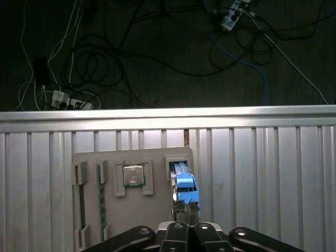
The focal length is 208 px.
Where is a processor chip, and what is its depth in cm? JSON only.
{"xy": [133, 174], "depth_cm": 34.1}
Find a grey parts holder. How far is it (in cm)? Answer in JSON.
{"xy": [152, 210], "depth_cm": 35.2}
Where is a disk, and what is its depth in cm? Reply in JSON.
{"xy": [183, 181], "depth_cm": 20.0}
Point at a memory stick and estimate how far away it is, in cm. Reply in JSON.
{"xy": [99, 194], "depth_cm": 33.0}
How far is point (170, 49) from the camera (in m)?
1.185
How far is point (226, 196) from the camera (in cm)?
36.2
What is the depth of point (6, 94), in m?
1.211
